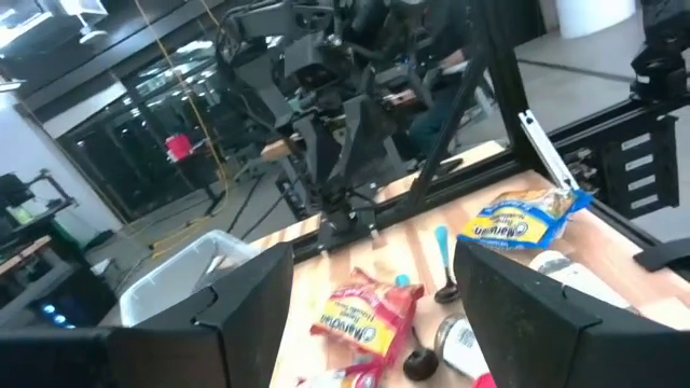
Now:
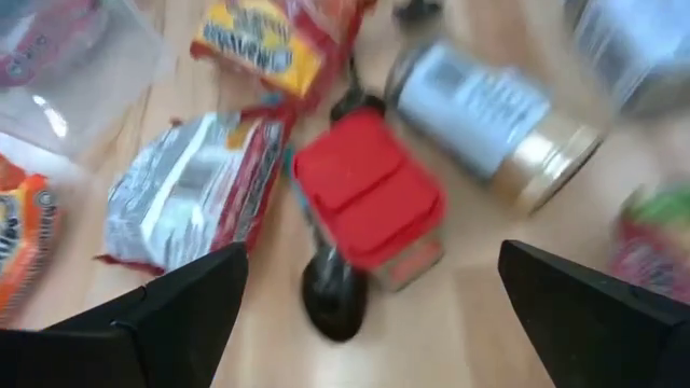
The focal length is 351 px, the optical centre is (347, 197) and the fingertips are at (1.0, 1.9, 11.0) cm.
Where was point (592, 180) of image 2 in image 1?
out of view
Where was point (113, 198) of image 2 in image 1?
out of view
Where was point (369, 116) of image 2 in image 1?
[429, 365]
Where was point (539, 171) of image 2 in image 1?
out of view
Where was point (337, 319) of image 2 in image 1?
out of view
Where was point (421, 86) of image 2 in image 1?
[455, 343]
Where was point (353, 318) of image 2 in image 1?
out of view
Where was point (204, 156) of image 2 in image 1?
out of view
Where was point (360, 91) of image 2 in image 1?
[421, 348]
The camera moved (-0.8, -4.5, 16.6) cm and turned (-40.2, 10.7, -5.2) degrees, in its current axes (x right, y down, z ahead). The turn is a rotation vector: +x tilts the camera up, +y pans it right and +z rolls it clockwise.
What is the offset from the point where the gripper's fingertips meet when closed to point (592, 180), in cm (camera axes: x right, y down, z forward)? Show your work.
In image 1: out of view, so can't triangulate
Estimated depth ≈ 20.2 cm
Right of the camera ≈ 14.3 cm
Down from the camera ≈ -1.0 cm
Offset = (right, down, depth) − fingertips = (14.3, -1.0, 20.2) − (1.0, 1.9, 11.0) = (13.3, -2.9, 9.2) cm
Between the fingers? no
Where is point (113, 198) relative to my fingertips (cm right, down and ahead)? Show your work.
In image 1: out of view, so can't triangulate
Estimated depth ≈ 23.6 cm
Right of the camera ≈ -15.9 cm
Down from the camera ≈ 0.1 cm
Offset = (right, down, depth) − fingertips = (-15.9, 0.1, 23.6) − (1.0, 1.9, 11.0) = (-16.9, -1.8, 12.6) cm
Between the fingers? no
